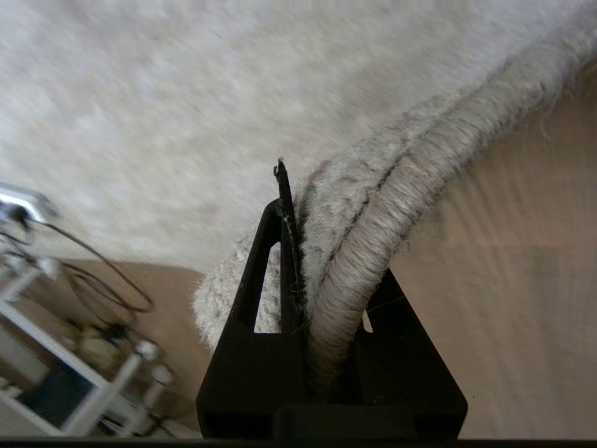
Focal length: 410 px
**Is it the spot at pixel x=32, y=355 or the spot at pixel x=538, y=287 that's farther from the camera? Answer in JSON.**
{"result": "spot at pixel x=32, y=355"}

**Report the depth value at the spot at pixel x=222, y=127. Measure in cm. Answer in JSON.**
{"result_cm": 45.0}

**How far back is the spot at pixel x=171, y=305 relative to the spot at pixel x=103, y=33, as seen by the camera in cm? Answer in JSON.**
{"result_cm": 42.4}

